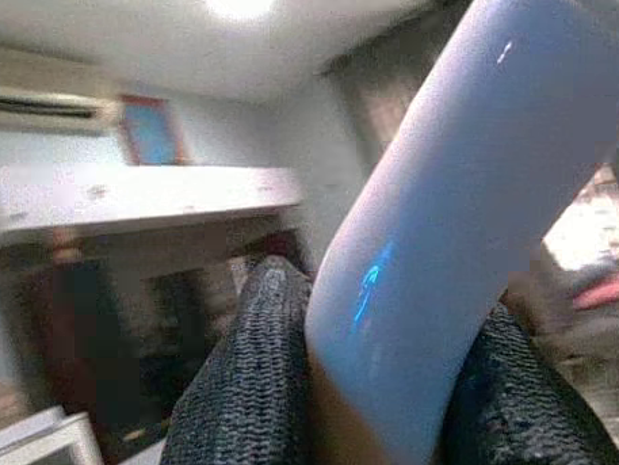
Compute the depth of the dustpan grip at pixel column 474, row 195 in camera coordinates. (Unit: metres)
0.065 m.
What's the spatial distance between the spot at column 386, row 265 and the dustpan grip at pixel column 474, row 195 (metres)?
0.013 m.
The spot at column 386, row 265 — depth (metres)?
0.066 m.
